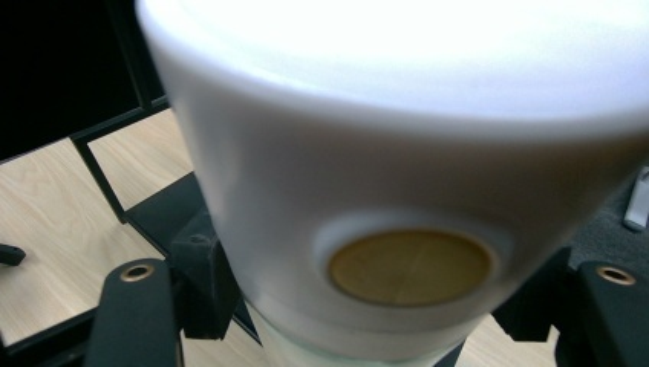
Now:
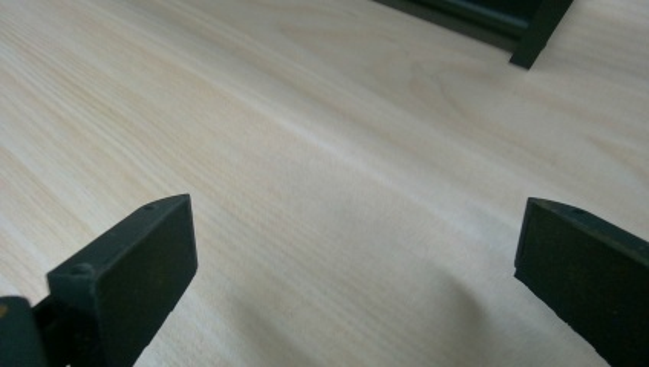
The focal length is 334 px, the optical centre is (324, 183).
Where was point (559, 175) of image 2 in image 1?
out of view
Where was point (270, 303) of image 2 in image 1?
out of view
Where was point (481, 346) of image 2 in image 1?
out of view
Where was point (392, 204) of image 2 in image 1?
out of view
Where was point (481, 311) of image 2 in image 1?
out of view
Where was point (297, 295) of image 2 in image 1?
out of view
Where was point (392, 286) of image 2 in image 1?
out of view
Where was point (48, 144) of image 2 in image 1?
out of view
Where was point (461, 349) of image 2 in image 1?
out of view
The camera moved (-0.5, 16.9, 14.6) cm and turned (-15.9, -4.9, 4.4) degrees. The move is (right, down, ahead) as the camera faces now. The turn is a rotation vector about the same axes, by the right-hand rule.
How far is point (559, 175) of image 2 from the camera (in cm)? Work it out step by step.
Match in image 1: out of view, so can't triangulate
Depth by eye ≈ 17.9 cm
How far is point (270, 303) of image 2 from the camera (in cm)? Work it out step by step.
Match in image 1: out of view, so can't triangulate
Depth by eye ≈ 14.4 cm
